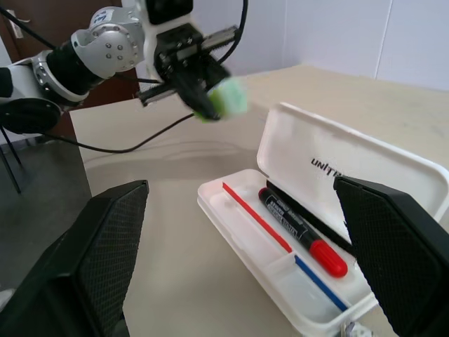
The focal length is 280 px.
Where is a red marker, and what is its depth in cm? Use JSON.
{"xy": [318, 248], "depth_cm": 23.3}
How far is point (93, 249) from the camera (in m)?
0.060
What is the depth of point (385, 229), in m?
0.072
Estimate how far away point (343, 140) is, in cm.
24.4
